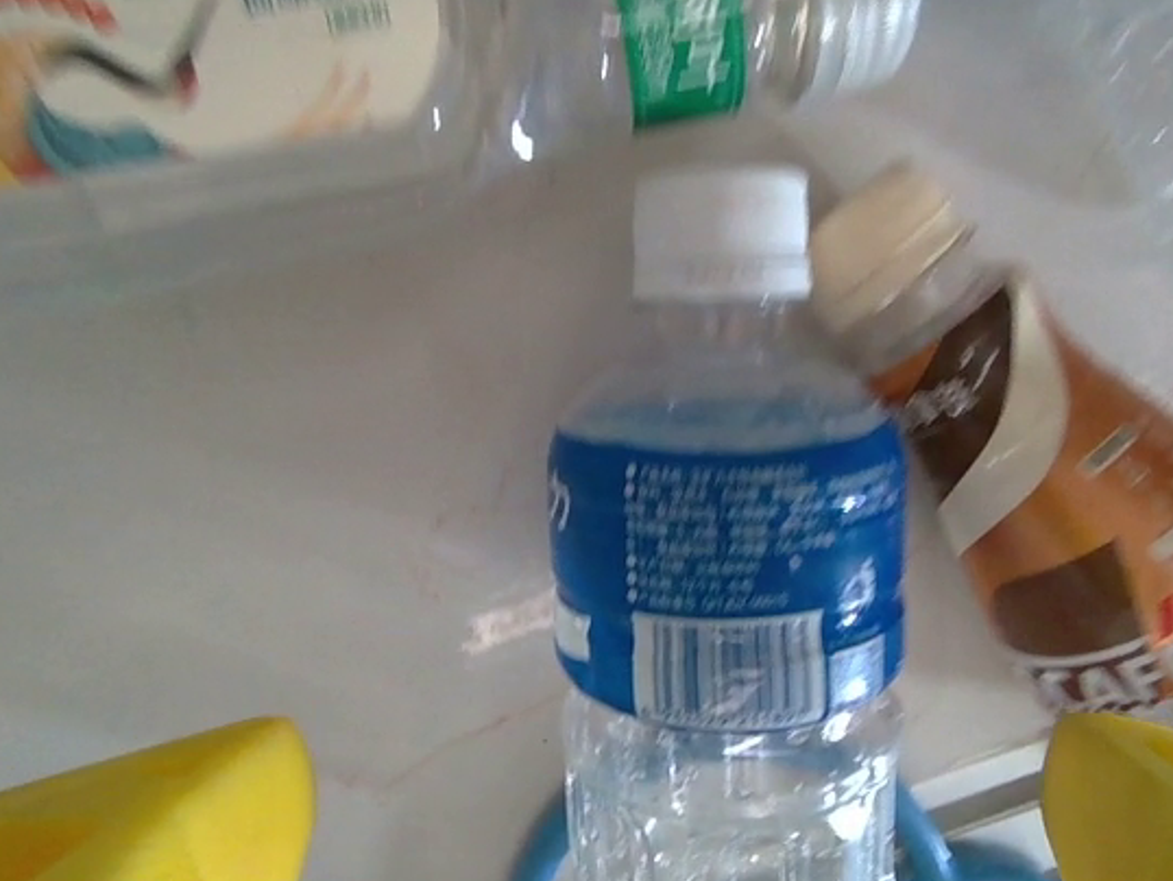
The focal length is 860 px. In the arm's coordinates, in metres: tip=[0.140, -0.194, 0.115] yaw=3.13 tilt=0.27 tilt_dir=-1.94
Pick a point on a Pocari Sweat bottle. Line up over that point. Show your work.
Pocari Sweat bottle: pixel (727, 474)
Going straight down, the gripper lands at: (651, 623)
Gap right in the image ≈ 0.012 m
Gap up in the image ≈ 0.023 m
Image right, in the arm's axes = (cos(yaw), sin(yaw)) = (cos(3.13), sin(3.13)) = (-1.000, 0.012)
Image up, in the arm's axes = (-sin(yaw), cos(yaw)) = (-0.012, -1.000)
Move = gap right × image right + gap up × image up = 0.012 × (-1.000, 0.012) + 0.023 × (-0.012, -1.000) = (-0.012, -0.023) m
New position = tip + move = (0.140, -0.194) + (-0.012, -0.023) = (0.128, -0.217) m
Length of the move = √((-0.012)² + (-0.023)²) = 0.026 m
Lined up before moving (within 0.02 m)? 0.026 ≥ 0.02, so no
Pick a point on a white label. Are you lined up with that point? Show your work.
White label: pixel (134, 40)
Going straight down, the gripper lands at: (651, 623)
Gap right in the image ≈ -0.064 m
Gap up in the image ≈ 0.082 m
Image right, in the arm's axes = (cos(yaw), sin(yaw)) = (cos(3.13), sin(3.13)) = (-1.000, 0.012)
Image up, in the arm's axes = (-sin(yaw), cos(yaw)) = (-0.012, -1.000)
Move = gap right × image right + gap up × image up = -0.064 × (-1.000, 0.012) + 0.082 × (-0.012, -1.000) = (0.063, -0.083) m
New position = tip + move = (0.140, -0.194) + (0.063, -0.083) = (0.203, -0.277) m
Length of the move = √(0.063² + (-0.083)²) = 0.104 m
Lined up (within 0.02 m)? 0.104 ≥ 0.02, so no
